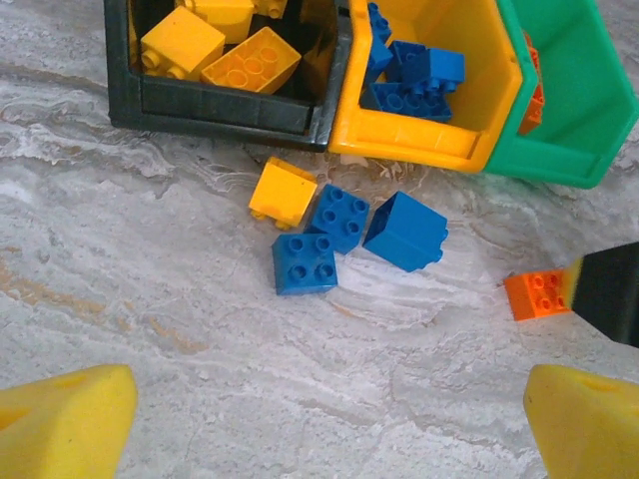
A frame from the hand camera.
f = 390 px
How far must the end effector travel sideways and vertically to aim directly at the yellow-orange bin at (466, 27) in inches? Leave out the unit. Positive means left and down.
-4.0, -3.6
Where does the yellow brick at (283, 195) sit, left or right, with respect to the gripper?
left
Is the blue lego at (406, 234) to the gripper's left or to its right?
right
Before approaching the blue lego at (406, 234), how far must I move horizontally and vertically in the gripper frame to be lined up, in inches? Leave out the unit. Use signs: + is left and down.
-1.8, 1.1
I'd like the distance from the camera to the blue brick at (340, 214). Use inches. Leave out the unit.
9.5
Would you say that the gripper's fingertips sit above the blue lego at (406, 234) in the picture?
no
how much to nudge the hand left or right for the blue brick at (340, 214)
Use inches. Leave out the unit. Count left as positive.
-0.3
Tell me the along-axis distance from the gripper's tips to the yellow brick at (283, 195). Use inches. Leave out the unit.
5.8
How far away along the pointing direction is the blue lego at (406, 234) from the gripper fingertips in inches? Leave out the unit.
5.8
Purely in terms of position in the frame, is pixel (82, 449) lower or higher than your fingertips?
lower
